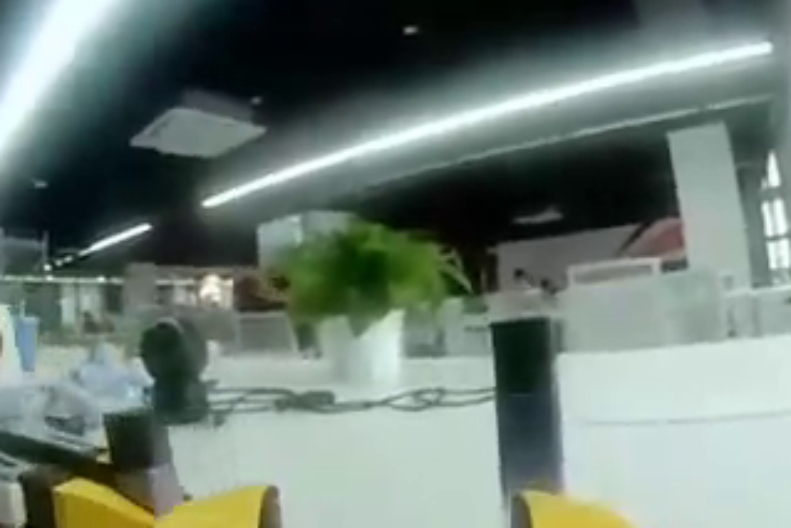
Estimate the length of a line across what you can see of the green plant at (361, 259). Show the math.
Actual span: about 18.4 cm
Endpoints: (346, 225), (384, 313)
Span in the image = sqrt((384 - 346)^2 + (313 - 225)^2) = 96 px
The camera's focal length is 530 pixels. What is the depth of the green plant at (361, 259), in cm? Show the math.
Distance = focal length * actual span / span in the image = 530 * 18.4 / 96 = 101.6 cm
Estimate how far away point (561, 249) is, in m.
4.969
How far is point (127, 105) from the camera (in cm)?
347.1
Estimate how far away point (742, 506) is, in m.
0.232
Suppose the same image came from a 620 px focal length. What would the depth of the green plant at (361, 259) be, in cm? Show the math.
Distance = focal length * actual span / span in the image = 620 * 18.4 / 96 = 118.8 cm
